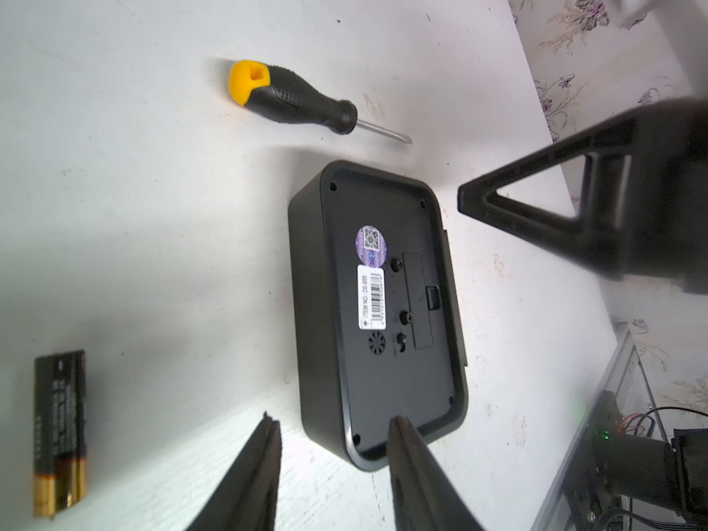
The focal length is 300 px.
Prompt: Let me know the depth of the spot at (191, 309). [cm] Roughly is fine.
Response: 14 cm

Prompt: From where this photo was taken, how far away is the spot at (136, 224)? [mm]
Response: 130 mm

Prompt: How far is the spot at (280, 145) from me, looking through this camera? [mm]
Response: 186 mm

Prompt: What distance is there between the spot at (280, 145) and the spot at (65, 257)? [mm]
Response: 122 mm

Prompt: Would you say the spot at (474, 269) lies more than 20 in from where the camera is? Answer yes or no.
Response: no

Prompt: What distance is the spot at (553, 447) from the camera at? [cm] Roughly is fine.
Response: 34 cm

